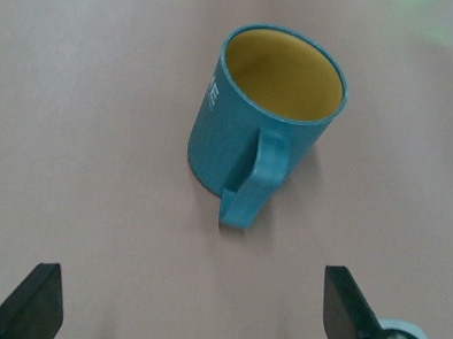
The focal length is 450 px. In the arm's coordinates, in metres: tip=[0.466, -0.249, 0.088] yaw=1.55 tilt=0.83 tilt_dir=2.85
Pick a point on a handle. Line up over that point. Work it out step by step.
Handle: pixel (240, 206)
Going straight down, the gripper lands at: (153, 336)
Gap right in the picture: about 0.040 m
Gap up in the picture: about 0.064 m
Picture right, in the arm's axes = (cos(yaw), sin(yaw)) = (cos(1.55), sin(1.55)) = (0.021, 1.000)
Picture up, in the arm's axes = (-sin(yaw), cos(yaw)) = (-1.000, 0.021)
Move = gap right * picture right + gap up * picture up = 0.040 * (0.021, 1.000) + 0.064 * (-1.000, 0.021) = (-0.063, 0.041) m
Target = tip + move = (0.466, -0.249) + (-0.063, 0.041) = (0.403, -0.208) m
Length of the move = sqrt((-0.063)^2 + 0.041^2) = 0.075 m
Lined up to begin with (within 0.02 m)? 0.075 >= 0.02, so no
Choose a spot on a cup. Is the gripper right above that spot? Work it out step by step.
Cup: pixel (277, 89)
Going straight down, the gripper lands at: (153, 336)
Gap right in the picture: about 0.065 m
Gap up in the picture: about 0.151 m
Picture right, in the arm's axes = (cos(yaw), sin(yaw)) = (cos(1.55), sin(1.55)) = (0.021, 1.000)
Picture up, in the arm's axes = (-sin(yaw), cos(yaw)) = (-1.000, 0.021)
Move = gap right * picture right + gap up * picture up = 0.065 * (0.021, 1.000) + 0.151 * (-1.000, 0.021) = (-0.150, 0.068) m
Target = tip + move = (0.466, -0.249) + (-0.150, 0.068) = (0.316, -0.181) m
Length of the move = sqrt((-0.150)^2 + 0.068^2) = 0.165 m
Lined up (within 0.02 m)? 0.165 >= 0.02, so no
